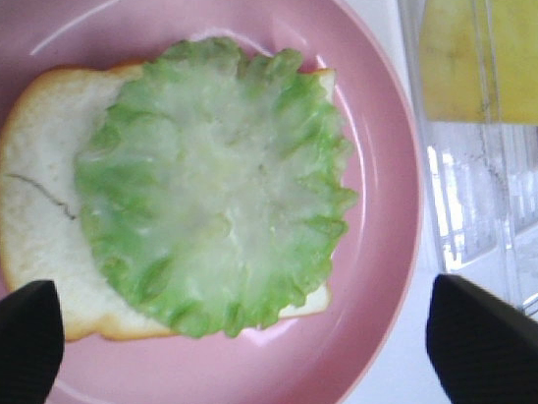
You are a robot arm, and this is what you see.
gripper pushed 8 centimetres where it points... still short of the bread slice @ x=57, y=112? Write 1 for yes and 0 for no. 0
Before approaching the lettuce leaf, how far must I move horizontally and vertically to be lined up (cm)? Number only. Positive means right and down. (-1.0, -0.3)
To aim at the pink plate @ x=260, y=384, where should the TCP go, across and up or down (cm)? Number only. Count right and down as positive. (0.9, 9.5)
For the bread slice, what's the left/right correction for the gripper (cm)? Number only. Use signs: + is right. -5.9
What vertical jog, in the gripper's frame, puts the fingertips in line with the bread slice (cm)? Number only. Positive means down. -3.8
